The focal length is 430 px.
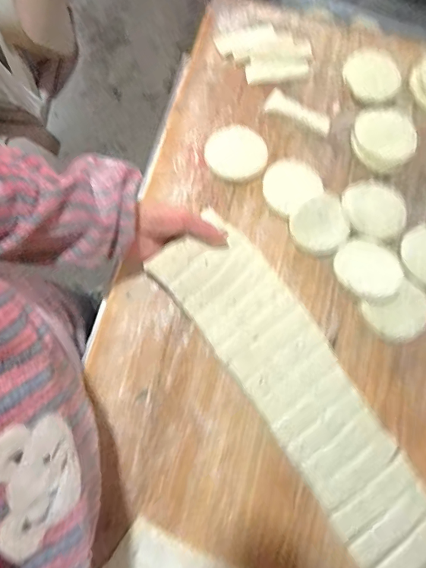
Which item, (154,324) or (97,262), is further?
(154,324)

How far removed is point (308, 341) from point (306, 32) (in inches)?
17.70

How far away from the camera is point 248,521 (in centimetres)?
51.1

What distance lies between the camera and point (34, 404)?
10.63 inches

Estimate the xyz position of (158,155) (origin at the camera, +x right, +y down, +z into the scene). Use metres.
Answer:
(-0.075, -0.178, 0.557)

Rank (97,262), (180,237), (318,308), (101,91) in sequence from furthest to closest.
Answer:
(101,91), (318,308), (180,237), (97,262)

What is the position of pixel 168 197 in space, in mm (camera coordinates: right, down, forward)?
(-60, -116, 541)

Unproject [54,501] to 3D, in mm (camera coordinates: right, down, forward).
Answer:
(-96, 124, 277)

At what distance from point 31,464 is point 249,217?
1.247ft

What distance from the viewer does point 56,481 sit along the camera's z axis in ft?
0.913

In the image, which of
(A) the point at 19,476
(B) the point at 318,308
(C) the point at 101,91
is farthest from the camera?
(C) the point at 101,91

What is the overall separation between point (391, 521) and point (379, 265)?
0.267 m

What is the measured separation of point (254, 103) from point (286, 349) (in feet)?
1.084

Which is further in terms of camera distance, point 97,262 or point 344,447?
point 344,447

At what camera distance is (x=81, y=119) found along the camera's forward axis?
4.789 feet

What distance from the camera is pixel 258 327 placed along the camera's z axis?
20.75 inches

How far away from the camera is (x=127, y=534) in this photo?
48.8cm

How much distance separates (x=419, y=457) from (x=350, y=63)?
509 millimetres

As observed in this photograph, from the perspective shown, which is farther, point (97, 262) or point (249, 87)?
point (249, 87)

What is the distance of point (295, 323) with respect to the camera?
53.6 centimetres

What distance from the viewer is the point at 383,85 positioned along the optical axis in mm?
590

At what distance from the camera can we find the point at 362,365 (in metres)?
0.545

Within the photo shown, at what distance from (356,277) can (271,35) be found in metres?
0.366
